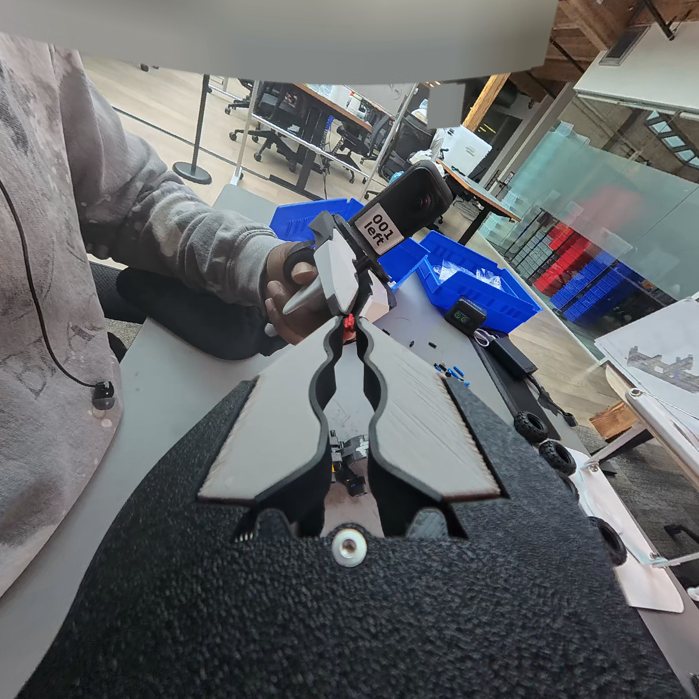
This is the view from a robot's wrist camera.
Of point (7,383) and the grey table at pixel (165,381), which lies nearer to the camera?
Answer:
point (7,383)
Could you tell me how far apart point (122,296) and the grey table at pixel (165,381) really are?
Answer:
around 0.126 m
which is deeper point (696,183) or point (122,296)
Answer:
point (696,183)
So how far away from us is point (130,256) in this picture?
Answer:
around 0.345 m
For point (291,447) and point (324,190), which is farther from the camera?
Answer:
point (324,190)
